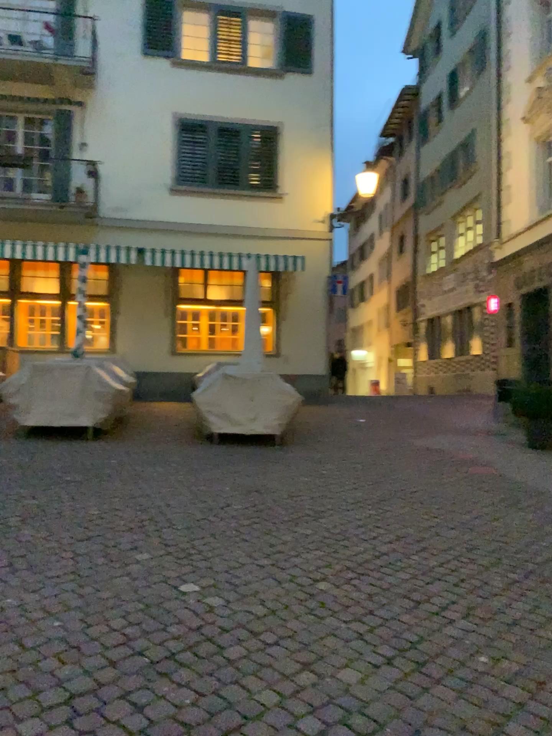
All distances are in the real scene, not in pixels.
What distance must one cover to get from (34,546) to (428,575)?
94.5 inches

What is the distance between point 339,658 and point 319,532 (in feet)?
5.54

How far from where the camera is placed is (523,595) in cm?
339

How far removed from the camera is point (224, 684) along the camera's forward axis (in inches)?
95.3

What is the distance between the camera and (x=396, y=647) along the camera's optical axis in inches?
109

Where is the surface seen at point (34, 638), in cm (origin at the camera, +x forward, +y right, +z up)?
(269, -106, -123)

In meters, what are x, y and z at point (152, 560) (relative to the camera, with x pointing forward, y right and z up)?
(3.64, -0.73, -1.20)

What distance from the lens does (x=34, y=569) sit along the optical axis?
3.43 m

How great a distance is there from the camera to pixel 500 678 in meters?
2.56

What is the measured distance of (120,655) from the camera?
2.60 metres

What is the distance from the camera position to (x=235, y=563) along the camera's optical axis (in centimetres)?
368

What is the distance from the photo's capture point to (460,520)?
472cm

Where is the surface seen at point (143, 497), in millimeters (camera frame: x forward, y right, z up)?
(4867, -1044, -1094)

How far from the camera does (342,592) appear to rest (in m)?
3.35
